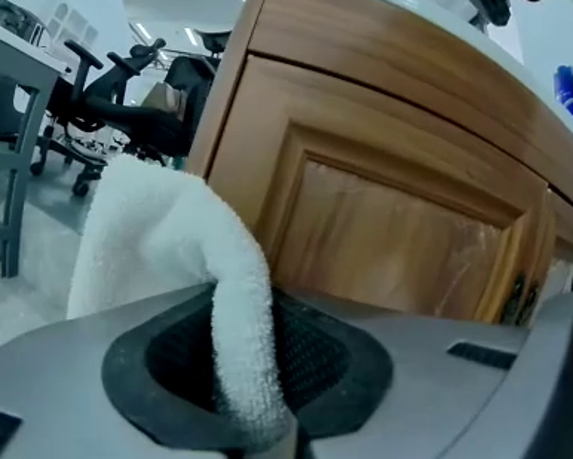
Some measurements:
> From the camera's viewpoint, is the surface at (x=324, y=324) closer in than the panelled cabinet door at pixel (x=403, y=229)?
yes
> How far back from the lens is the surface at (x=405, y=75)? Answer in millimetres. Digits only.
117
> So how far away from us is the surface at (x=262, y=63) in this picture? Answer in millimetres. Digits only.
106
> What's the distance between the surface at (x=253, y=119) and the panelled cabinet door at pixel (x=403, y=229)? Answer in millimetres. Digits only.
113
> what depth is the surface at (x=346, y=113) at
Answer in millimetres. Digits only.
119
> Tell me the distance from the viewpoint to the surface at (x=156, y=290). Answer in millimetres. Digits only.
91
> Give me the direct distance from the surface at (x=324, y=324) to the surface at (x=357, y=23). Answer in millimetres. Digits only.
165
